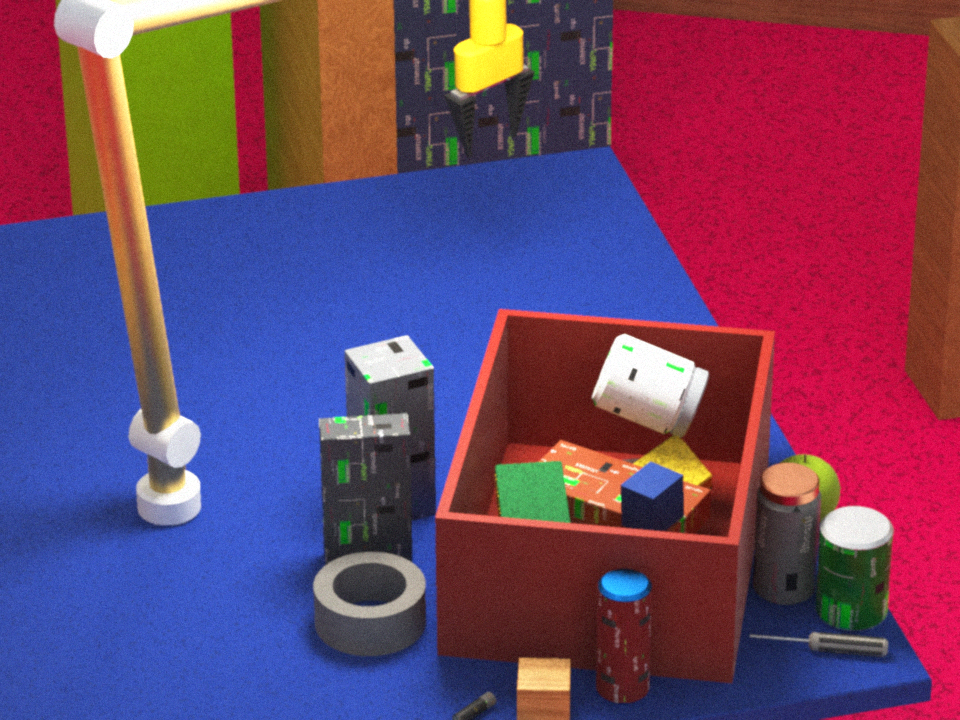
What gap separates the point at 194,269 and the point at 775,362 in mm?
1553

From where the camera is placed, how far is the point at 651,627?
10.932 ft

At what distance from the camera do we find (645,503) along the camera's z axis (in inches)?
132.24

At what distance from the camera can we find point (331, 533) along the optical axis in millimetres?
3483

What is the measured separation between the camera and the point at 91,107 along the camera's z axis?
329.5cm

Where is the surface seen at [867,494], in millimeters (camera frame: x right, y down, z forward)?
(584, 203, 5044)

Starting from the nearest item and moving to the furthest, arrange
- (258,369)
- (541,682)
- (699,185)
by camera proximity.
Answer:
(541,682) < (258,369) < (699,185)

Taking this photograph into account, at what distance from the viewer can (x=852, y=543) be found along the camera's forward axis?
132.52 inches

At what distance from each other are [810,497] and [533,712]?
1.210 ft

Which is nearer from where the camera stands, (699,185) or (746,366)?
(746,366)

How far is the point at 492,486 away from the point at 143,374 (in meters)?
0.405

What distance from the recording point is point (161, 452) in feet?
11.599

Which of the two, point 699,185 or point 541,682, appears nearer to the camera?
point 541,682

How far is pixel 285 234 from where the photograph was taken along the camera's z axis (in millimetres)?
4115

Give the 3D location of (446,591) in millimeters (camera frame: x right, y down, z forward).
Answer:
(-34, 232, 3350)

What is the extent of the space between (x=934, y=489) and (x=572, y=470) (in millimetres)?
1686

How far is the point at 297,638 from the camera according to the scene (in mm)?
3420
